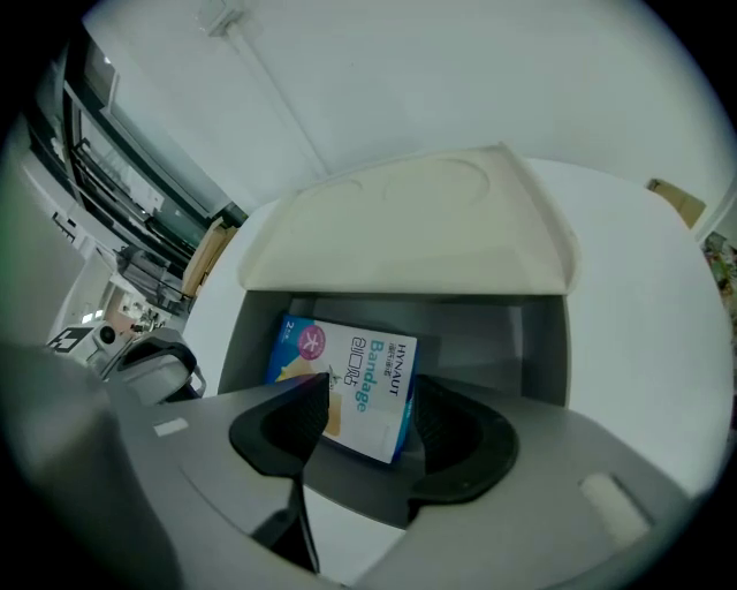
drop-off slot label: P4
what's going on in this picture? a gripper is reaching toward a grey bin with a raised cream lid on a white table, with a box of bandages inside it.
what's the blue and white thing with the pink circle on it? a box of bandages
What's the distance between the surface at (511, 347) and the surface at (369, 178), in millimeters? ~184 millimetres
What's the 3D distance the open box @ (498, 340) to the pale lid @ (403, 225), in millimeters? It comes to 106 millimetres.
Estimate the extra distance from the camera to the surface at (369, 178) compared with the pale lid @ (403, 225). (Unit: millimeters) Around 42 millimetres, I think.
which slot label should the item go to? it should go to slot P4.
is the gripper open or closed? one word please open
